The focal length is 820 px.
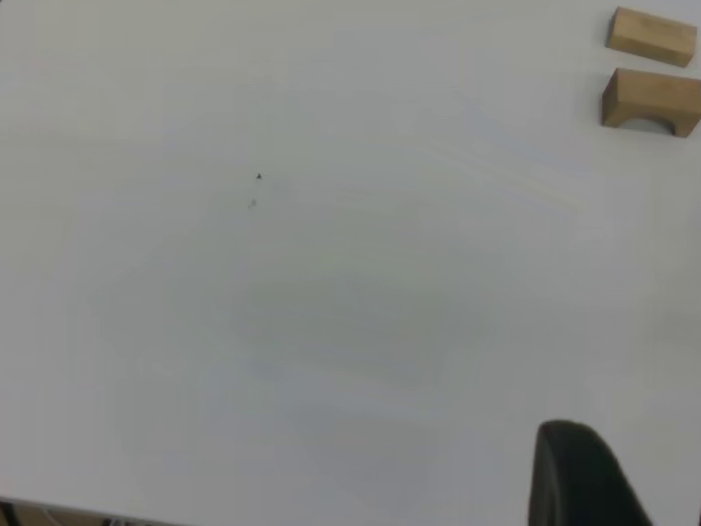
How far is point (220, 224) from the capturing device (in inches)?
20.88

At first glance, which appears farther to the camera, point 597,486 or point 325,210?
point 325,210

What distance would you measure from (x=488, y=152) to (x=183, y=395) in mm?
264

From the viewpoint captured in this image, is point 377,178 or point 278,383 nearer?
point 278,383

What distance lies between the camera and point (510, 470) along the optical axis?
466 millimetres

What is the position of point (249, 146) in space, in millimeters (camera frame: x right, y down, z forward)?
(-69, -80, 561)

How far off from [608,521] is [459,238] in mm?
448

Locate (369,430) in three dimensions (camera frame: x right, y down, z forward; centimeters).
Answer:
(1.1, 9.8, 47.2)

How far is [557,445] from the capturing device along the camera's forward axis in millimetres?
114

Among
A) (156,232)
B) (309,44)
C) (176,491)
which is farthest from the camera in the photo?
(309,44)

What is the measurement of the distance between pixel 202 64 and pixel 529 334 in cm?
29.8

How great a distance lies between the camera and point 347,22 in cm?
61.9

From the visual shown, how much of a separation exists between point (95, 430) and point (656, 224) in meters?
0.378

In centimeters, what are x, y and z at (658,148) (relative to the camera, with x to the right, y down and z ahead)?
(21.5, -8.0, 58.1)

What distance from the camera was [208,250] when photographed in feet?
1.709

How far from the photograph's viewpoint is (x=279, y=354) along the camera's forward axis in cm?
49.0

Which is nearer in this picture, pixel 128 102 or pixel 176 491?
pixel 176 491

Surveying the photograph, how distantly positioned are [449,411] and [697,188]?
242 millimetres

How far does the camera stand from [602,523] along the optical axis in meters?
0.092

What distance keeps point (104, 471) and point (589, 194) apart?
0.356m

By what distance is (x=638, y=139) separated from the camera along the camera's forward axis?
22.98 inches

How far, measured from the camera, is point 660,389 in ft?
1.623

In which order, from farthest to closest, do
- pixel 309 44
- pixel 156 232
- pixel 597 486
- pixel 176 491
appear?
1. pixel 309 44
2. pixel 156 232
3. pixel 176 491
4. pixel 597 486
